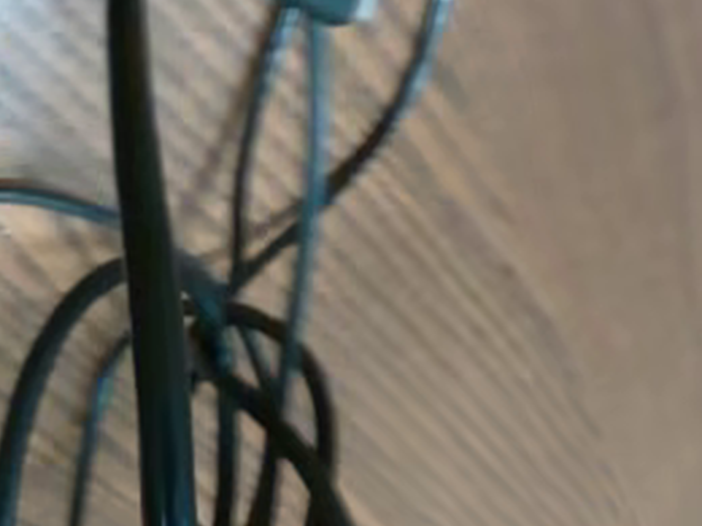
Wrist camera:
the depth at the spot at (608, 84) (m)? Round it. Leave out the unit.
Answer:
0.37
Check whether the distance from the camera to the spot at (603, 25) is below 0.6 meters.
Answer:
yes
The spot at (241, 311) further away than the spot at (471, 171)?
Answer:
no
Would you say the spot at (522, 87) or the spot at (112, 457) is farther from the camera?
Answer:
spot at (522, 87)
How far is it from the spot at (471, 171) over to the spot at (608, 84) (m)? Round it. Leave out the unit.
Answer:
0.08
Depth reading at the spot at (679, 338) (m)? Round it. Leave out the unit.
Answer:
0.52
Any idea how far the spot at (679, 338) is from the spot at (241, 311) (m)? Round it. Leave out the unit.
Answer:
0.33
